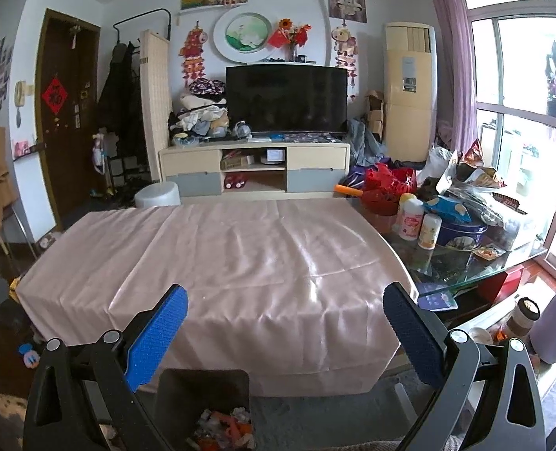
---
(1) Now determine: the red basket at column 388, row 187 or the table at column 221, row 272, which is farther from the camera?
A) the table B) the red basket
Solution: B
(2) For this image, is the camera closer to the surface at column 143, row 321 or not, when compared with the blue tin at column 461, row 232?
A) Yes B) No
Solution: A
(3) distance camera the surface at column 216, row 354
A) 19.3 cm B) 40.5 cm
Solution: B
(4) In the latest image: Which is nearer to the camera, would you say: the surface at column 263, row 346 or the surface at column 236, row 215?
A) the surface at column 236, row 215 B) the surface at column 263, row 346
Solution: B
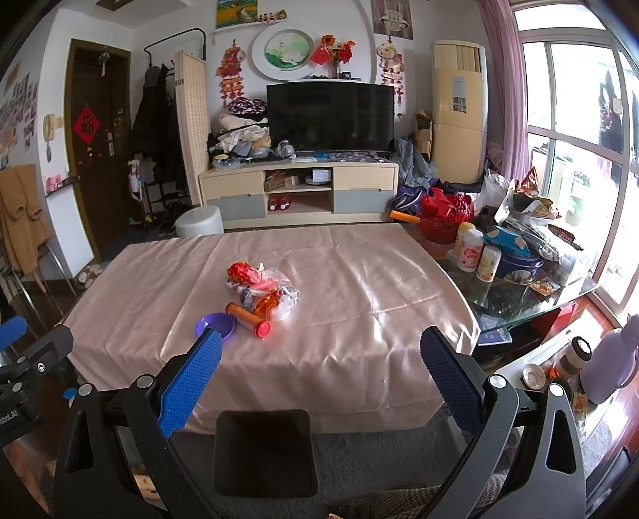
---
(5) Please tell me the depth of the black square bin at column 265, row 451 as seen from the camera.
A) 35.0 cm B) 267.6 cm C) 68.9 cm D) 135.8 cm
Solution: A
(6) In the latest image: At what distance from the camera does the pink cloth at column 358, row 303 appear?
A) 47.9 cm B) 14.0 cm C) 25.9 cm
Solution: A
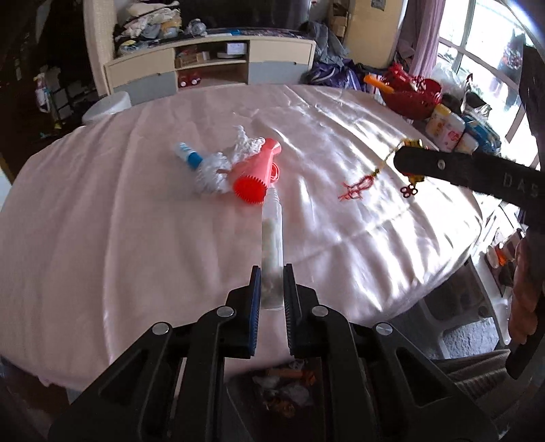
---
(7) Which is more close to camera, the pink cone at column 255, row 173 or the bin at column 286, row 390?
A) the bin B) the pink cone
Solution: B
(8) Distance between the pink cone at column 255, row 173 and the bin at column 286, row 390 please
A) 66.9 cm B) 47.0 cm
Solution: B
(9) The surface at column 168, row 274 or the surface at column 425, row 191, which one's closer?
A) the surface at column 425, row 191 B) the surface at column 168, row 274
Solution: B
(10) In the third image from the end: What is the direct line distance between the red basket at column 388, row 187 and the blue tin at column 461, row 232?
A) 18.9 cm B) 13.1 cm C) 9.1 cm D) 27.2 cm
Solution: D
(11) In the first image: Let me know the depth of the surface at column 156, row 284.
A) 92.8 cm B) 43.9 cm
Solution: B
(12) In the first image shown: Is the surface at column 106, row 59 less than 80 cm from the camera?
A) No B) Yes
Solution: A
